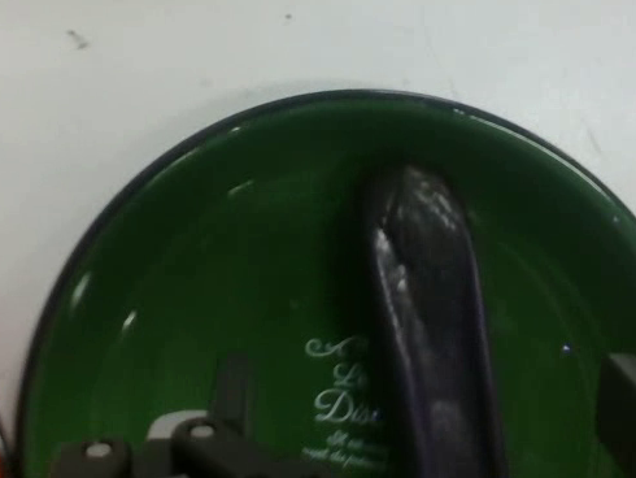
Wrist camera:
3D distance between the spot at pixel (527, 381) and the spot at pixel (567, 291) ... 1.4 inches
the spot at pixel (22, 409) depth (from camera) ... 9.9 inches
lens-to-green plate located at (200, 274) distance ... 11.2 inches
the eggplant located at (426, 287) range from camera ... 10.2 inches
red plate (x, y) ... Not in the image
